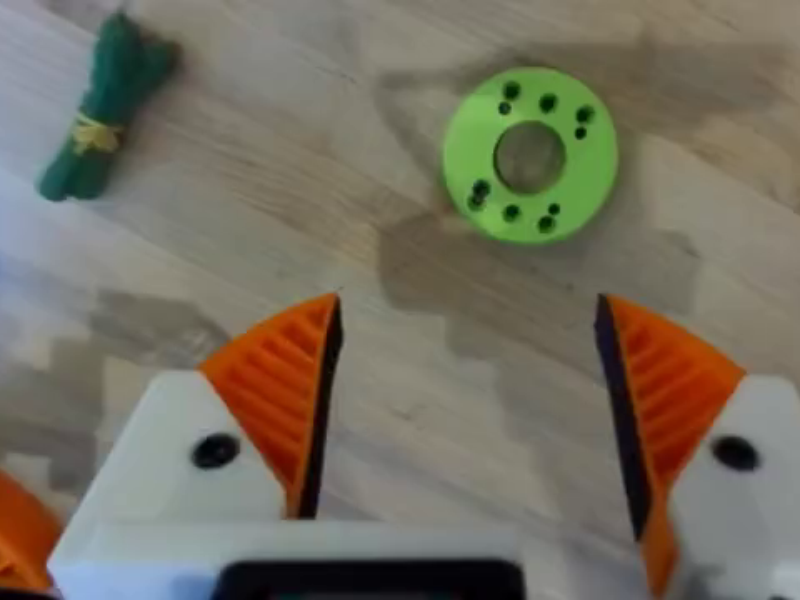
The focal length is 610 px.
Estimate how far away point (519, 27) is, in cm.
31.2
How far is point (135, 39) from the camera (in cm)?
30.5
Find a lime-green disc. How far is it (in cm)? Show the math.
Pixel: (529, 94)
Edge pixels: (530, 69), (530, 244)
Apparent size = 244 - 69 = 175 px
Actual size ~ 8.7 cm
Distance from the camera = focal length * actual size / apparent size = 610 * 8.7 / 175 = 30.3 cm
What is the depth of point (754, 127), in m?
0.320
